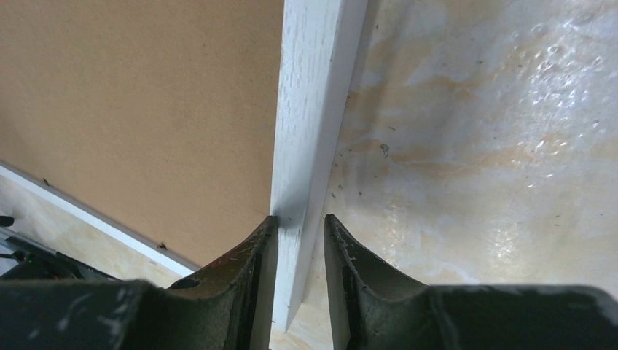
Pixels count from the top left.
The point at column 357, row 181 and the point at column 34, row 242: which of them is farther from the lens?

the point at column 34, row 242

What is the direct line distance between the point at column 363, row 180 and the point at column 34, row 242 in centimetres?

about 58.4 cm

distance camera the point at column 572, row 33
(in centimetres)

about 8.6 cm

How far away does the point at column 363, row 180 sit from the point where this was shot in centimetres?

about 14.6 cm

